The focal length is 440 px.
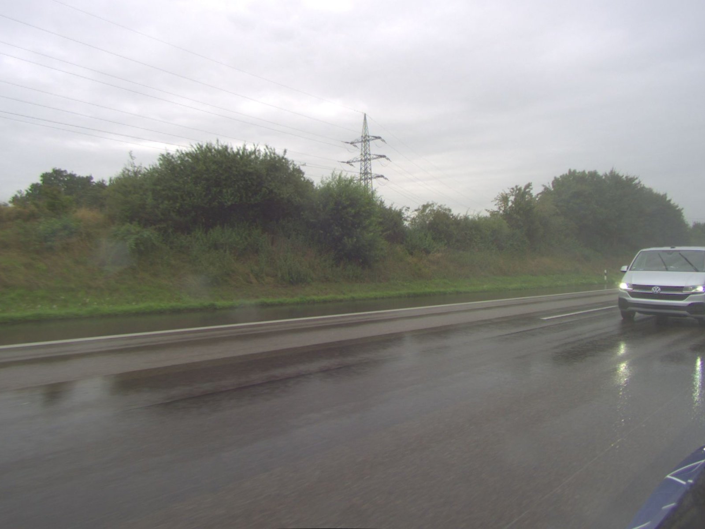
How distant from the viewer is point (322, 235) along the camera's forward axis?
2358 centimetres

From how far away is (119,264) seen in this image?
16.0 meters

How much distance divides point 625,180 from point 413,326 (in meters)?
62.8

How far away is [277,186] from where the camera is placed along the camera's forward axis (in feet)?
72.3

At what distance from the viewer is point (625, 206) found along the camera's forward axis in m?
57.8

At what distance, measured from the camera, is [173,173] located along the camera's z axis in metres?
20.3

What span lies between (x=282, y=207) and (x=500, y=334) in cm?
1752

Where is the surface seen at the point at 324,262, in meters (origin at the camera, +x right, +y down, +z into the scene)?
(-1.40, -0.07, 21.31)

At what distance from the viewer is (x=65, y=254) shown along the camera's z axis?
15.1 meters

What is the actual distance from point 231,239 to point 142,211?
396 cm

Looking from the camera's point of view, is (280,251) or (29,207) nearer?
(29,207)

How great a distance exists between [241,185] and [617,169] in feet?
191

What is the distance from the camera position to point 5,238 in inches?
581

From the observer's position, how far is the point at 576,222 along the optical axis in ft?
168

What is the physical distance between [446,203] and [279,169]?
584 inches

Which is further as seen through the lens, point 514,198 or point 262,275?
point 514,198

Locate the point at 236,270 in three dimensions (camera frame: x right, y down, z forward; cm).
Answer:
(-499, 26, 1851)

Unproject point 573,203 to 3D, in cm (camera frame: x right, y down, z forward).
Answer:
(2547, -674, 5195)

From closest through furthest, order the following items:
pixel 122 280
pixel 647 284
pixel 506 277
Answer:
pixel 647 284 < pixel 122 280 < pixel 506 277

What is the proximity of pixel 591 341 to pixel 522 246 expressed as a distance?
3288cm

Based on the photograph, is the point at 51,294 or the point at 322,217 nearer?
the point at 51,294

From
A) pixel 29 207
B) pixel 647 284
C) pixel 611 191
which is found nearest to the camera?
pixel 647 284

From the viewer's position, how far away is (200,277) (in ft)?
55.3
